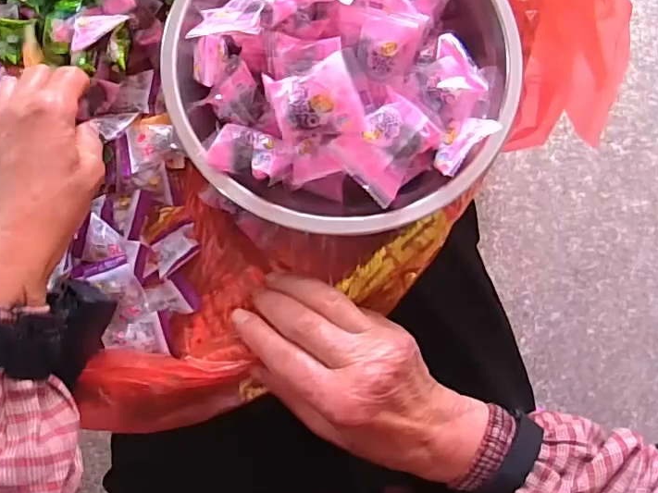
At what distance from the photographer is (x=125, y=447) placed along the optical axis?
0.500 meters

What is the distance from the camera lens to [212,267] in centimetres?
36.5

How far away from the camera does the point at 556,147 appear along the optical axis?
99.1cm

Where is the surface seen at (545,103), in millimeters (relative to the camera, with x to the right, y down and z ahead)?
(172, -102, 409)

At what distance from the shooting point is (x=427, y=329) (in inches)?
17.02

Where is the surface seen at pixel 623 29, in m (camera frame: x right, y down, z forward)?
(0.232, -0.148, 0.367)

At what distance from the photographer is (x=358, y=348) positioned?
0.302 metres

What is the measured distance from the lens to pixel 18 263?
246mm

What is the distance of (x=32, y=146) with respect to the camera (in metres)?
0.261

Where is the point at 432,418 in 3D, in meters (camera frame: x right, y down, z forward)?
(0.064, 0.101, 0.322)

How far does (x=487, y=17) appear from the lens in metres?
0.326

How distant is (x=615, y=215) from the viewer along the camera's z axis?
990 mm
